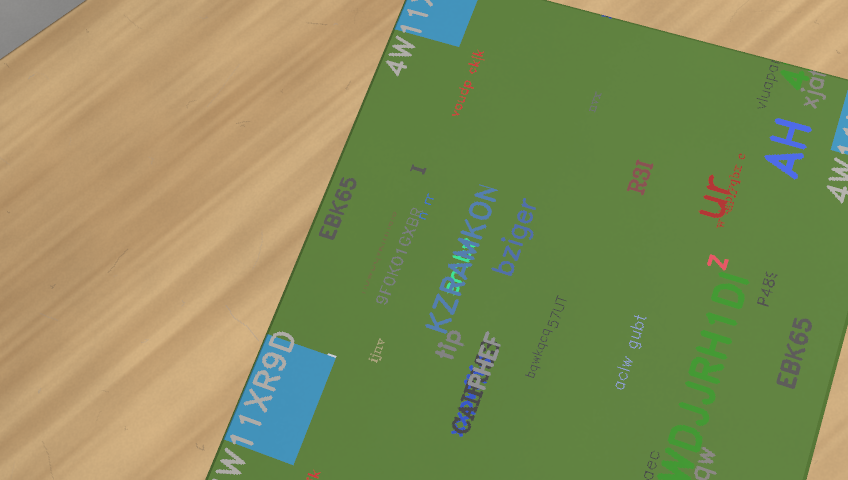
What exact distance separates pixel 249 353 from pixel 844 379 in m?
0.169

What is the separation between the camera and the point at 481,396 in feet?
0.731

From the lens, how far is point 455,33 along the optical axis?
0.250 metres

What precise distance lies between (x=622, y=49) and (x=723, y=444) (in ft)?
0.283

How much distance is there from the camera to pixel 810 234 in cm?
22.6

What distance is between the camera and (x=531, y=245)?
23.2 cm

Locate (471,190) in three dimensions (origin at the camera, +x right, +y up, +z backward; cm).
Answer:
(1.0, 1.0, -23.7)

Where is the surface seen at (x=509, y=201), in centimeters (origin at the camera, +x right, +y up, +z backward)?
(1.8, 0.8, -23.5)

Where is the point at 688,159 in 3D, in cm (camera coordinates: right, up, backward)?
(5.5, 1.7, -23.4)

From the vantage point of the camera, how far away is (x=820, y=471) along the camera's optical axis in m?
0.304

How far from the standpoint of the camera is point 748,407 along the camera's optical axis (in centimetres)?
21.6

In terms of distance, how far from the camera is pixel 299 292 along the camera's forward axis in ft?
0.768

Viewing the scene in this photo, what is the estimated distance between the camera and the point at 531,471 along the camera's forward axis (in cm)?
21.7

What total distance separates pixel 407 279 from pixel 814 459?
0.462 ft

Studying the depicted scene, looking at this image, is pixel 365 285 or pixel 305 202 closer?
pixel 365 285

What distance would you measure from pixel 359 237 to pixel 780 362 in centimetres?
8.8

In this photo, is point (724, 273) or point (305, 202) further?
point (305, 202)

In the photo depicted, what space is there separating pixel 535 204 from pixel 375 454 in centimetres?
6.1

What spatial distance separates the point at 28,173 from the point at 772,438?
24.9 cm

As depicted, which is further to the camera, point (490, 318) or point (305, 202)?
point (305, 202)

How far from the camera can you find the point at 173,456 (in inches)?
12.81
